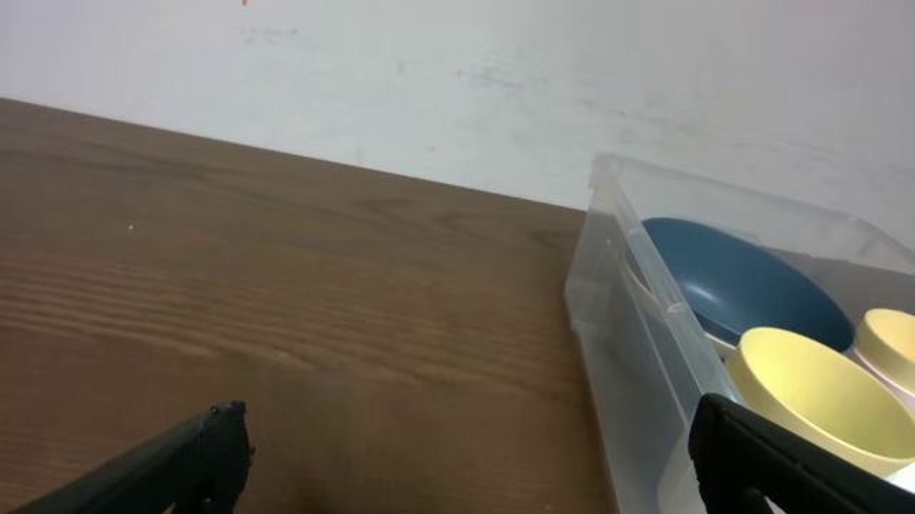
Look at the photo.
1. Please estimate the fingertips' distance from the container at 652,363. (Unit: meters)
about 0.184 m
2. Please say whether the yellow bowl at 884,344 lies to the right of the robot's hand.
yes
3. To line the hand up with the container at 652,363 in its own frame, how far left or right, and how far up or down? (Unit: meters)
0.103 m right / 0.087 m down
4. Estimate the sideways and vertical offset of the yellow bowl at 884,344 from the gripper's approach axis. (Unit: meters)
0.269 m right / 0.106 m down
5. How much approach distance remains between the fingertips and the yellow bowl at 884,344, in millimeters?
about 168 mm
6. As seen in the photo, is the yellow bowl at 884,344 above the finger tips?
yes
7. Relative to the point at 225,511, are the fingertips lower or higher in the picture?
higher
